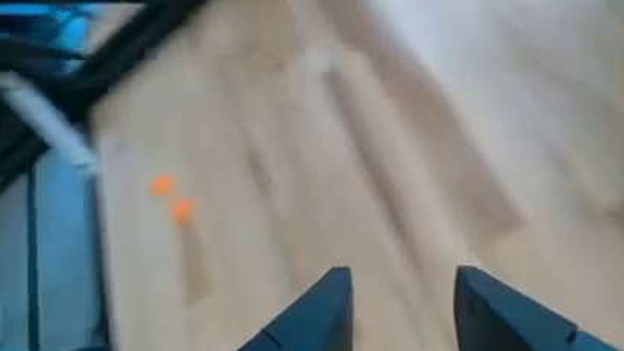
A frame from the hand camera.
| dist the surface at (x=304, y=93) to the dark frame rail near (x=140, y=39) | 293 mm |
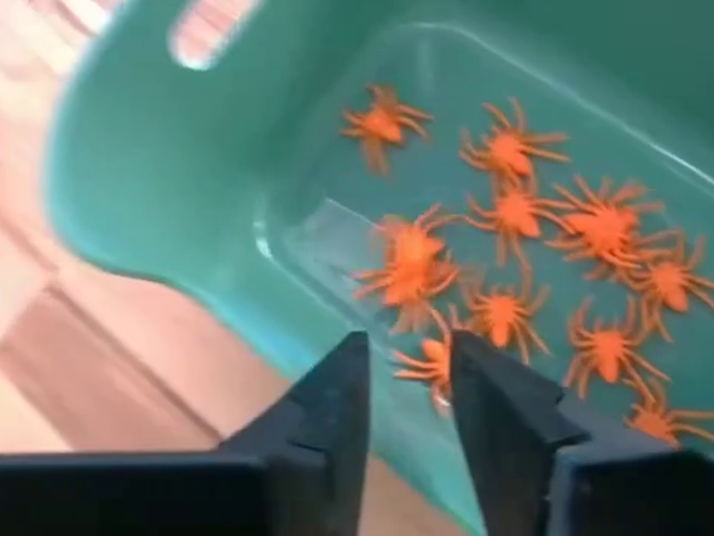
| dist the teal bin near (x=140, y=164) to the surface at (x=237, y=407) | 91 mm |
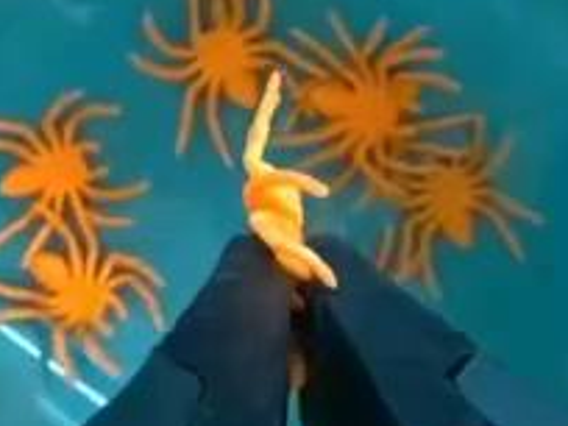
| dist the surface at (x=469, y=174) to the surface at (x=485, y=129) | 9 mm |
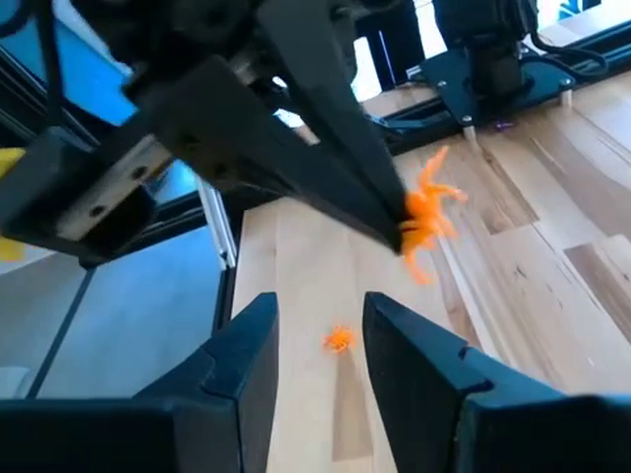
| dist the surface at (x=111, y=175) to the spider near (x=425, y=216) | 103 mm |
